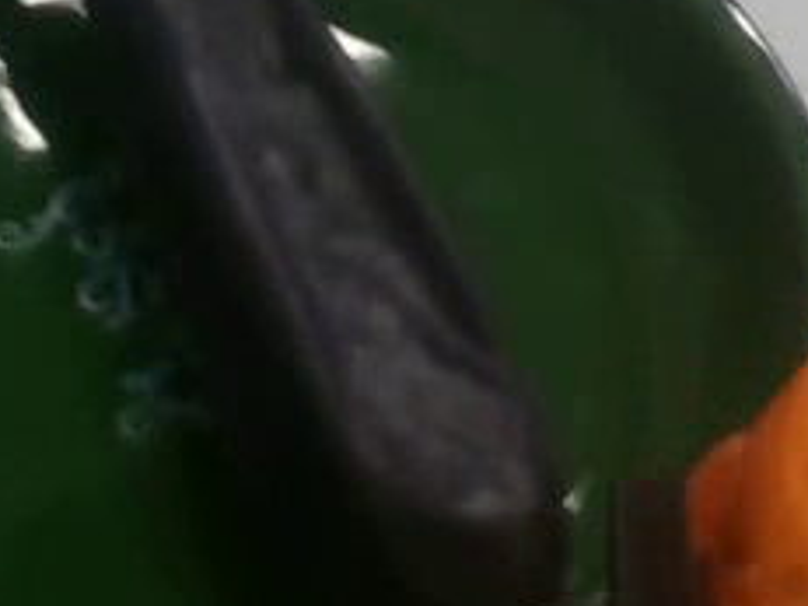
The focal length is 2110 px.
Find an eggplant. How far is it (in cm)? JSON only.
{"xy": [383, 411], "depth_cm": 30.9}
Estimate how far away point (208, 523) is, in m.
0.334
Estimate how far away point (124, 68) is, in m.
0.356
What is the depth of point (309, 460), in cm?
31.0
